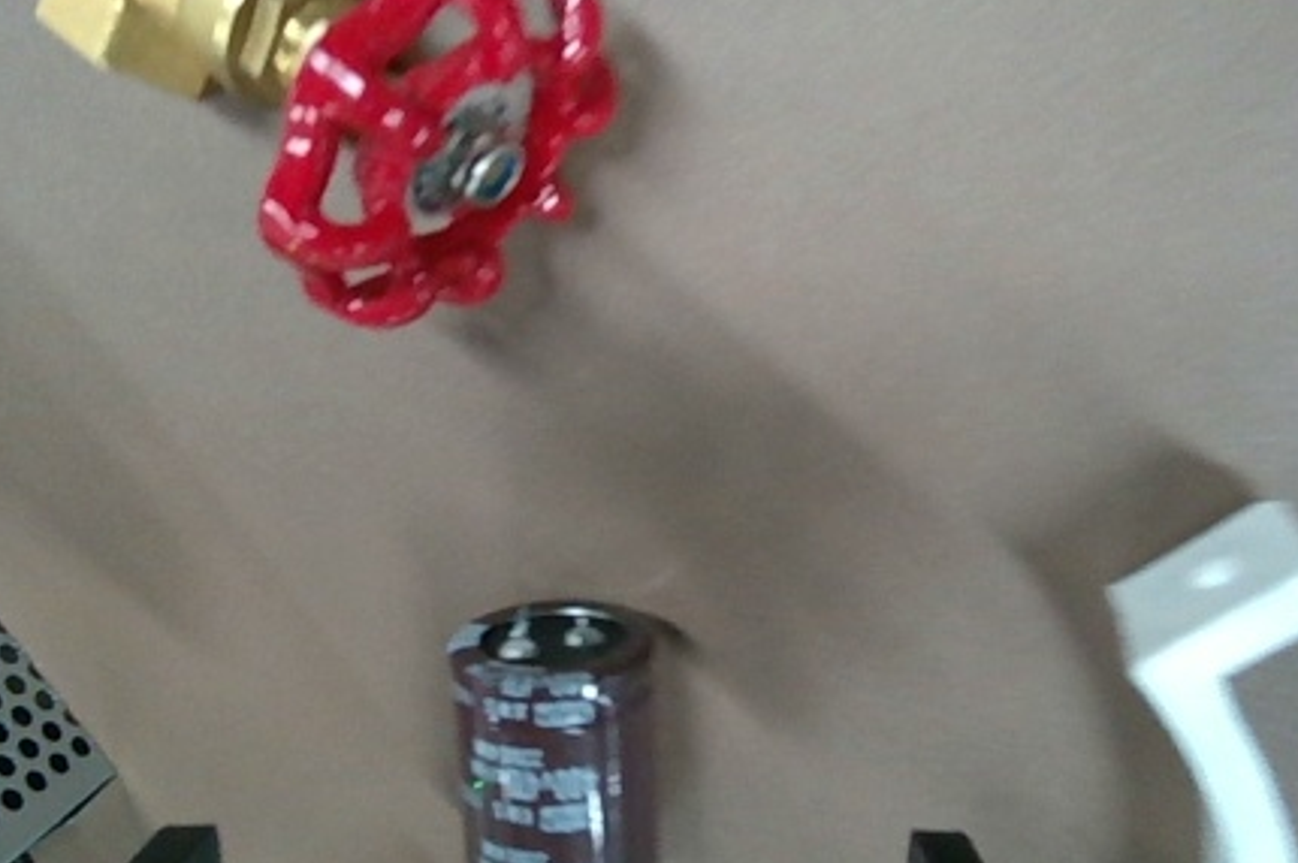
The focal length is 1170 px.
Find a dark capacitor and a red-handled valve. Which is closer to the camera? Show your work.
Dark capacitor: at (556, 773), depth ~ 16.3 cm
Red-handled valve: at (430, 128), depth ~ 12.6 cm
Depths: 12.6 < 16.3
Closer to the camera: red-handled valve
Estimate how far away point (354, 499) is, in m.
0.189
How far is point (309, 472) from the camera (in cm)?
19.0
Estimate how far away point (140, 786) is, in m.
0.215
